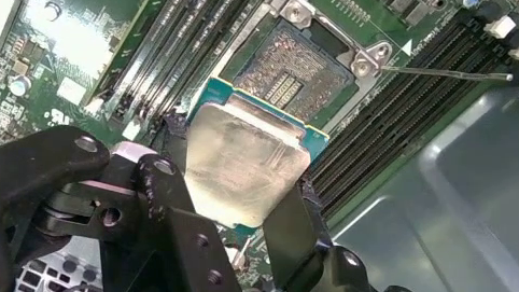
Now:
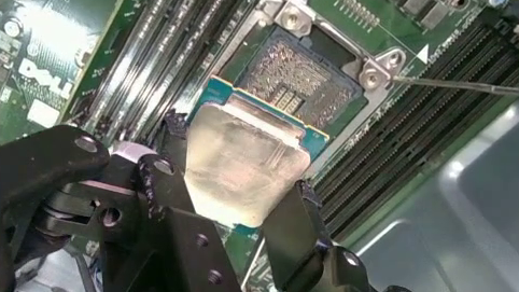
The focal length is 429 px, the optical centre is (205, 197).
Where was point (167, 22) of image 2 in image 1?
[187, 11]
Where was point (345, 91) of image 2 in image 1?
[339, 77]
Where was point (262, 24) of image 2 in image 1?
[269, 16]
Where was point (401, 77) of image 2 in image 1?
[388, 66]
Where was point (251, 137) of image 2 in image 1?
moved
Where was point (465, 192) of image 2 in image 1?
[443, 172]
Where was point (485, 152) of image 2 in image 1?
[459, 136]
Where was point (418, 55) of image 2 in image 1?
[403, 48]
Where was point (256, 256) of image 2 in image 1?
hidden
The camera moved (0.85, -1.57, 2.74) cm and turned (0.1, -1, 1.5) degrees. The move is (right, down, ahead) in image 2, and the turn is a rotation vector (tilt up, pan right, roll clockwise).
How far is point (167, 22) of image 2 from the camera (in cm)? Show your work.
In image 1: (187, 11)
Lens distortion: small
With the camera's turn undone = (187, 11) rotated by (-0.1, 1, -1.5) degrees = (190, 12)
Shift in x = 190 - 167 = 23 px
Pixels from centre = 190 - 205 = -15 px
Depth = (focal length * move right - pixels from centre * move ahead) / shift = (429 * 0.85 - (-15) * 2.74) / 23 = (364.65 - (-41.1)) / 23 = 405.75 / 23 = 17.6 cm
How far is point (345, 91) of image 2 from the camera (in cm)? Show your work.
In image 1: (339, 77)
Lens distortion: small
With the camera's turn undone = (339, 77) rotated by (-0.1, 1, -1.5) degrees = (344, 74)
Shift in y = 74 - 91 = -17 px
Pixels from centre = 74 - 197 = -123 px
Depth = (focal length * move down - pixels from centre * move ahead) / shift = (429 * (-1.57) - (-123) * 2.74) / (-17) = (-673.53 - (-337.02)) / (-17) = -336.51 / (-17) = 19.8 cm
